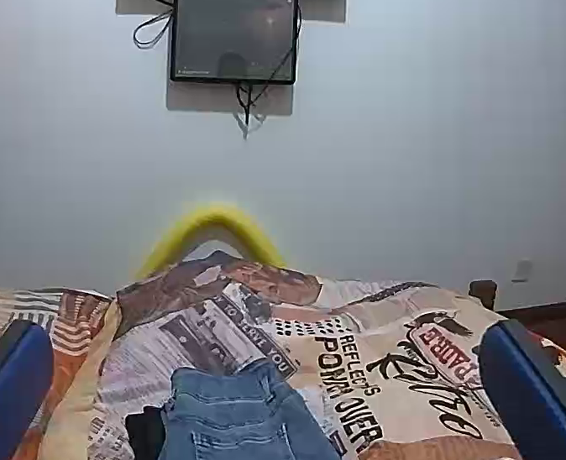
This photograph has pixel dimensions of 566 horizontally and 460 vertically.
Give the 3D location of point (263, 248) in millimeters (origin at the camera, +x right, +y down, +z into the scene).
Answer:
(-67, 62, 1776)

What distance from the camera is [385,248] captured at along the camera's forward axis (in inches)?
74.57

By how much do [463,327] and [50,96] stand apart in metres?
1.418

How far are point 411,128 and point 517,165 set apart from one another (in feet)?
1.671

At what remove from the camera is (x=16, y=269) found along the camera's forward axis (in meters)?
1.669

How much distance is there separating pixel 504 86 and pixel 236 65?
1.035 meters

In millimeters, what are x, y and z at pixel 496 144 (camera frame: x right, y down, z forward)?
(832, -316, 1864)

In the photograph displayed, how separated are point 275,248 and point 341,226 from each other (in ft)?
0.808

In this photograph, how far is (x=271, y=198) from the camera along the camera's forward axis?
1.766 meters

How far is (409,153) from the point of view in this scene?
5.932 ft

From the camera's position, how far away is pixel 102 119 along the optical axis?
159.3 cm

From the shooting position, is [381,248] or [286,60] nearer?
[286,60]

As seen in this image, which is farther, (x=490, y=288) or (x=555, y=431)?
(x=490, y=288)

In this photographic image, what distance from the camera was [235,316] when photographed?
0.896 m

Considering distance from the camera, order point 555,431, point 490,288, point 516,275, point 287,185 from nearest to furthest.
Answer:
point 555,431
point 490,288
point 287,185
point 516,275

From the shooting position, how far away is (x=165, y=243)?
1721 millimetres

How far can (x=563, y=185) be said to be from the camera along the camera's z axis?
6.494ft

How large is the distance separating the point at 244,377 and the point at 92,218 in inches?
45.78

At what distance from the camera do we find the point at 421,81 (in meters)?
1.743

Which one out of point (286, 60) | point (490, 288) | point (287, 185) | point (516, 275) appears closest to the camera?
point (490, 288)

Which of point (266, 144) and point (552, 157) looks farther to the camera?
point (552, 157)

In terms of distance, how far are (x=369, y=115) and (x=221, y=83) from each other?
1.735 feet

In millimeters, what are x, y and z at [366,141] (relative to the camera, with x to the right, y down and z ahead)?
(293, -306, 1768)
